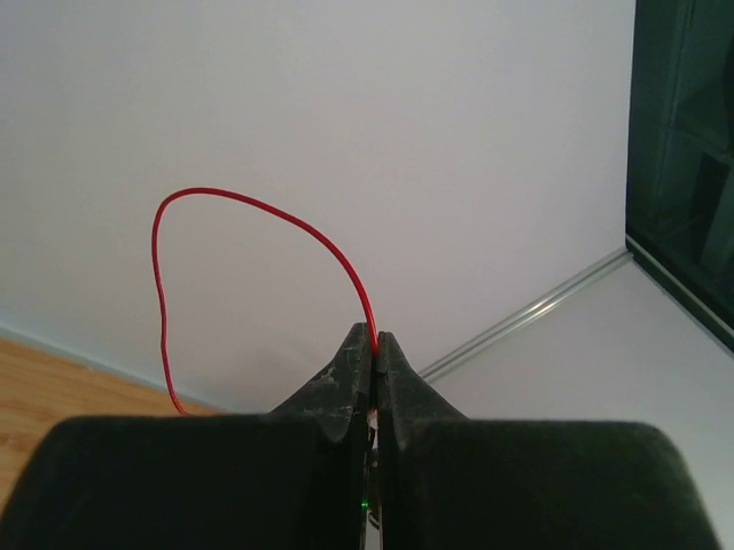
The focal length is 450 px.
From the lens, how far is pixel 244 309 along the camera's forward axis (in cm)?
74.2

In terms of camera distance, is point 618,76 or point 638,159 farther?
point 638,159

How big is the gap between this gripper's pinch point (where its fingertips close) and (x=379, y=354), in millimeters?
32

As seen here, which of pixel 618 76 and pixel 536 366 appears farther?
pixel 536 366

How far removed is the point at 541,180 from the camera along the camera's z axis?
0.806m

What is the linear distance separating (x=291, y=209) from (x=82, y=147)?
0.844 ft

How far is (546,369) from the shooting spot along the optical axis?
3.510 ft

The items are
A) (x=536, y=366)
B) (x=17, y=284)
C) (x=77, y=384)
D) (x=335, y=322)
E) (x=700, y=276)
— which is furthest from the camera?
(x=700, y=276)

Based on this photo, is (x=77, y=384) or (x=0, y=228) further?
(x=77, y=384)

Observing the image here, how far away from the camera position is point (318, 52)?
49.1cm

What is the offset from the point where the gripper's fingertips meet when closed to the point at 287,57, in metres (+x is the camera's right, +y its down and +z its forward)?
(-0.094, -0.259, 0.335)

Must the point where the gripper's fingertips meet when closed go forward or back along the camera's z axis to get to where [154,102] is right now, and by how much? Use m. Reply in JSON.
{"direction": "forward", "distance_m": 0.314}

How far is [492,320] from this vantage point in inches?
44.48

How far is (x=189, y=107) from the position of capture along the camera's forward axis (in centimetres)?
48.1

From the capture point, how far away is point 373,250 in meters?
0.762

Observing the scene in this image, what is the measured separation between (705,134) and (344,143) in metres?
2.997

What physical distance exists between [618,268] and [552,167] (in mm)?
468

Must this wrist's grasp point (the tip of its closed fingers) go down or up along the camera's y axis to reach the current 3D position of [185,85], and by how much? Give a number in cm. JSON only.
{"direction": "up", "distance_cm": 22.1}

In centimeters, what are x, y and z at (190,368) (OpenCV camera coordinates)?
(-32.6, 15.9, 79.5)

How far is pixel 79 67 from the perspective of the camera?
16.41 inches

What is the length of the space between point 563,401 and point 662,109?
2.529 meters

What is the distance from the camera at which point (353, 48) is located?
0.504 metres

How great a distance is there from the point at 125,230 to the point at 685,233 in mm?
3909

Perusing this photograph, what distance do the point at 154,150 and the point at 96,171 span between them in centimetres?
6.5

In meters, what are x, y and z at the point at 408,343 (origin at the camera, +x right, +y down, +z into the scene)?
(0.081, 0.149, 1.044)

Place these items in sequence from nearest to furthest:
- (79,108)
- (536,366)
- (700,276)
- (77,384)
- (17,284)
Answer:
(79,108)
(17,284)
(77,384)
(536,366)
(700,276)

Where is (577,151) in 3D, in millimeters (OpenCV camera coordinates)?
(361, -226, 790)
